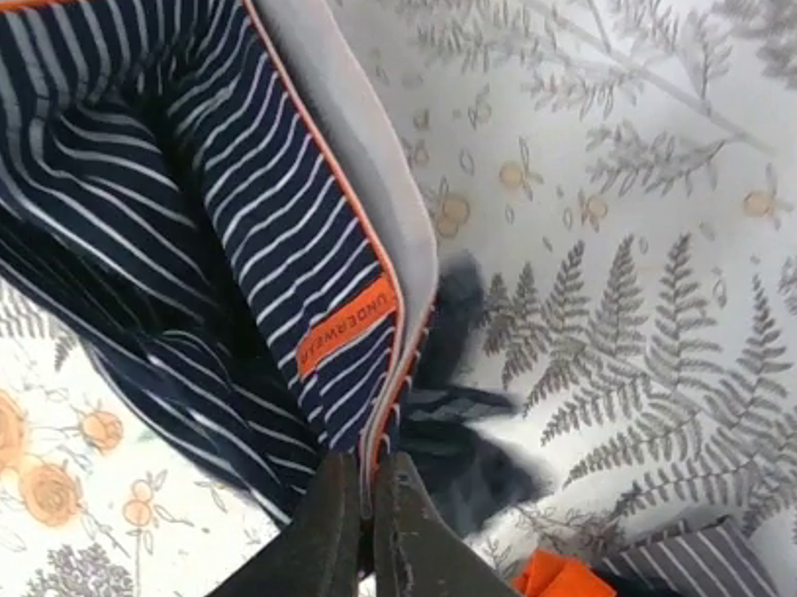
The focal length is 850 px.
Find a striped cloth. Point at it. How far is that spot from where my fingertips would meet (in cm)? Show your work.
Where the fingertips would meet: pixel (369, 472), depth ≈ 14.9 cm
Striped cloth: pixel (87, 124), depth ≈ 18.6 cm
Forward = object depth - fingertip depth = 18.6 - 14.9 = 3.7 cm
Right of the fingertips ≈ -6.2 cm
Down from the fingertips ≈ -7.2 cm
Distance = √(forward² + right² + down²) = √(3.7² + (-6.2)² + (-7.2)²) = 10.2 cm
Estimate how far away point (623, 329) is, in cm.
31.5
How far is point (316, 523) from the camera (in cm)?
10.6
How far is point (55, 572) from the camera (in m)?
0.37
